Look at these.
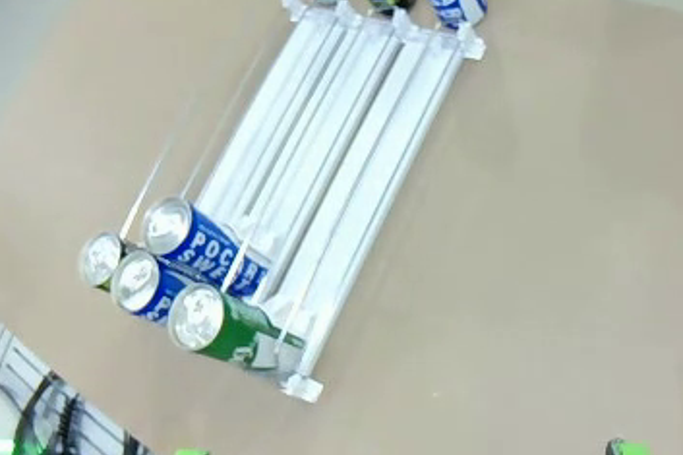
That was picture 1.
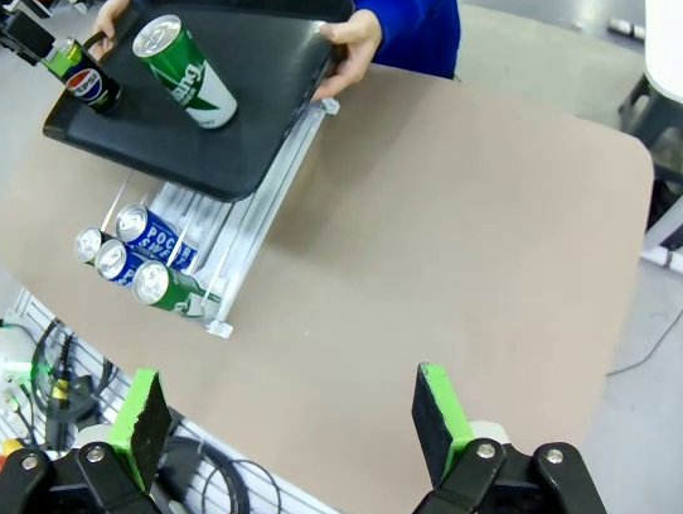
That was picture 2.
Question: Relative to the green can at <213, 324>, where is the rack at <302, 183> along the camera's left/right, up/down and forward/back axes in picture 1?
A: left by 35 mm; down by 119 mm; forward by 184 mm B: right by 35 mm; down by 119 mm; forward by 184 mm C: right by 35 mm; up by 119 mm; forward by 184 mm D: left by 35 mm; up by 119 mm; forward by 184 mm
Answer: C

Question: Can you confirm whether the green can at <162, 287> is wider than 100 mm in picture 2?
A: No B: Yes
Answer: A

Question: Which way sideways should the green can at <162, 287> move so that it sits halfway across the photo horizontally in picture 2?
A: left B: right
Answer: B

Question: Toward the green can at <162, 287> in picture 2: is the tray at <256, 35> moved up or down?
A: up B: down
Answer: B

